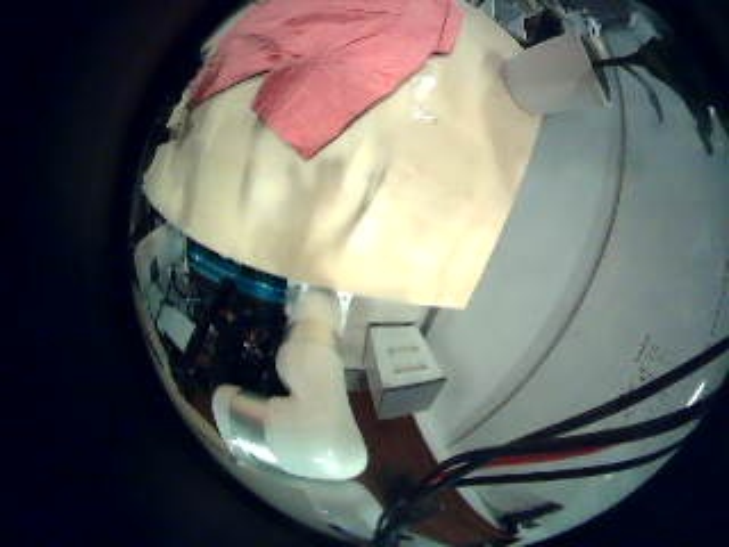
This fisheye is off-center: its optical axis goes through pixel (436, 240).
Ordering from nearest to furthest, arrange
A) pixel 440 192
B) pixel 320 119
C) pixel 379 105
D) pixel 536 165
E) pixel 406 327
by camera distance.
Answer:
pixel 320 119, pixel 379 105, pixel 440 192, pixel 536 165, pixel 406 327

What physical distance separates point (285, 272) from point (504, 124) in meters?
0.536

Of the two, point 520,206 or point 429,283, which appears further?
point 520,206

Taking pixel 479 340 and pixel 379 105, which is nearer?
pixel 379 105

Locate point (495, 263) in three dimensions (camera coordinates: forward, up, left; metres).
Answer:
(0.889, -0.121, -0.313)

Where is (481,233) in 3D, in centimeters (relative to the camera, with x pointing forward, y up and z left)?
(38.9, 1.7, -10.3)

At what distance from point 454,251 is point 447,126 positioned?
25.4 cm

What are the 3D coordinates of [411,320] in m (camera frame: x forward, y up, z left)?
(1.211, -0.599, 0.198)

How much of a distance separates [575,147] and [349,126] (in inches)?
37.98

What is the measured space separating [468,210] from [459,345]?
35.78 inches

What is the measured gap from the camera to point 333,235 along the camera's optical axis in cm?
25.6

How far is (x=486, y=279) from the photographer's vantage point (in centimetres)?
91.0

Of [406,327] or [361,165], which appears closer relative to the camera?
[361,165]

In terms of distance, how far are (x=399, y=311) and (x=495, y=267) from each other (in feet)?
2.389

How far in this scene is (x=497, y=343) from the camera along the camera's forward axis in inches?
29.90

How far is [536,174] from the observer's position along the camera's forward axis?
78.9 centimetres

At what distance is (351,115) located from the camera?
0.205 metres

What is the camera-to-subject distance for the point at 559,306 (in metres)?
0.592

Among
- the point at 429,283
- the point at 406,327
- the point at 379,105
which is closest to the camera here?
the point at 379,105

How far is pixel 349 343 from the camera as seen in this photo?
3.628ft

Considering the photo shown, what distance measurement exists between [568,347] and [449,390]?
0.795 m

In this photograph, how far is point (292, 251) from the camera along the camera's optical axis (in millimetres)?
231

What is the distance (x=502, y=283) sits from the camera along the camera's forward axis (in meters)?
0.828
